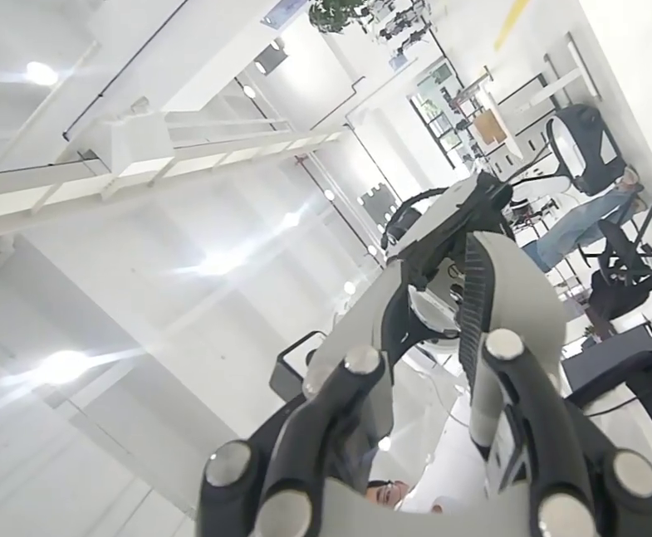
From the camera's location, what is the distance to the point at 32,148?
5.332 m

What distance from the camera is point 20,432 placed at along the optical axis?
4994 millimetres

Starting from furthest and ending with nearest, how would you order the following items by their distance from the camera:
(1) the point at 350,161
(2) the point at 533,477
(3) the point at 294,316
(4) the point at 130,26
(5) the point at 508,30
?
(1) the point at 350,161
(3) the point at 294,316
(4) the point at 130,26
(5) the point at 508,30
(2) the point at 533,477

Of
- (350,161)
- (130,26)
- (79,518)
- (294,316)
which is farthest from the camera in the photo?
(350,161)

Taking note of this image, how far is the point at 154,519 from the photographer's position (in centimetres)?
506.2

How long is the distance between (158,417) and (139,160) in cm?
318.8

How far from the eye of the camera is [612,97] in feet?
6.366

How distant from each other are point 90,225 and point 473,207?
6.234 meters

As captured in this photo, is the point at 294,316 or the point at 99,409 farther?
the point at 294,316

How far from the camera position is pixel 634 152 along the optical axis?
6.693 ft

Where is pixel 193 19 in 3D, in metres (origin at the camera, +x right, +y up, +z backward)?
(-1.536, 3.113, -5.182)

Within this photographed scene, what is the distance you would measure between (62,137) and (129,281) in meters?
1.972

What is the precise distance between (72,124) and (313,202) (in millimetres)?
3521

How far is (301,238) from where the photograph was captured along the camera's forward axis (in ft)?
23.535

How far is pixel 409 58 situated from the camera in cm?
629.9

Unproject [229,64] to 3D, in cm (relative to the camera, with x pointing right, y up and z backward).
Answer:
(-120.5, 279.6, -553.9)

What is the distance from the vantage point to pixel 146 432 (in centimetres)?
528.0

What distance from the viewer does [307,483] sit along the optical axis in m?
0.067

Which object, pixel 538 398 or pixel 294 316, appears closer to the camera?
pixel 538 398

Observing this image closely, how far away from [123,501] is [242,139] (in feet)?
16.879

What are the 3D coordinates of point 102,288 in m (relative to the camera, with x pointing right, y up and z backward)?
(-2.519, -0.228, -5.379)

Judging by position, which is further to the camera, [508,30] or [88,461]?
[88,461]

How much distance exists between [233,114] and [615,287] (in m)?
6.722
